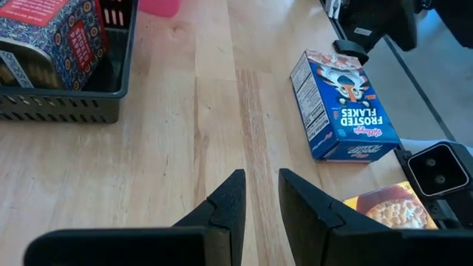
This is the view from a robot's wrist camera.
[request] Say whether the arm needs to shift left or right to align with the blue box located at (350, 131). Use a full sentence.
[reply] With respect to the fingers, the blue box located at (350, 131) is located on the right.
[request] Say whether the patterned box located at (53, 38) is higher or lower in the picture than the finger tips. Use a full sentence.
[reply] The patterned box located at (53, 38) is higher in the picture.
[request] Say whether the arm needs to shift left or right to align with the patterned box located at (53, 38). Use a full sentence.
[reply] With respect to the fingers, the patterned box located at (53, 38) is located on the left.
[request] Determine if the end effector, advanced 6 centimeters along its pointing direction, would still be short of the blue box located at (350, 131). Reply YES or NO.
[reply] YES
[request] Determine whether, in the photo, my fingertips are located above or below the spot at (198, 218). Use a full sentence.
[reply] The fingertips appear above the spot at (198, 218) in the photo.
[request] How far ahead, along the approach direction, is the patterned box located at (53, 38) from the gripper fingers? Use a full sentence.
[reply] Counting only the direction the gripper points, the patterned box located at (53, 38) is ahead of the jaw tips by 71 millimeters.
